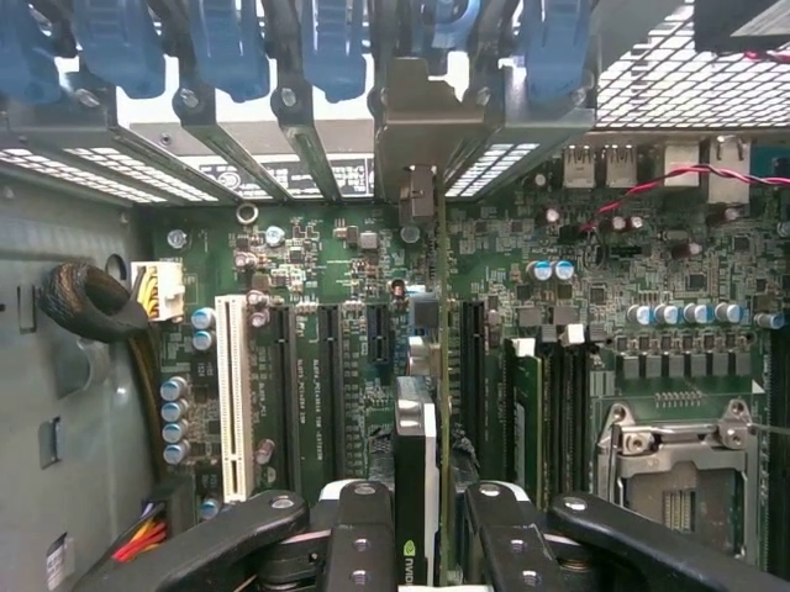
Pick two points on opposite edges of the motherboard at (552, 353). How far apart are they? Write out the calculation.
Physical size: about 26.9 cm
Edge pixels: (175, 322), (770, 371)
Apparent size = sqrt((770 - 175)^2 + (371 - 322)^2) = 597 px
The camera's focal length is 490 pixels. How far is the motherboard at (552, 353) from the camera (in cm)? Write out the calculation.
Distance = focal length * physical size / apparent size = 490 * 26.9 / 597 = 22.1 cm
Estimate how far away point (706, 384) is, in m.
0.220
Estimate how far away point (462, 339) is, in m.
0.213
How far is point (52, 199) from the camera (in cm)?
15.4
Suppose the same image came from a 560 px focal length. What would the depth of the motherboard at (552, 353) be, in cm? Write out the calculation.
Distance = focal length * physical size / apparent size = 560 * 26.9 / 597 = 25.2 cm
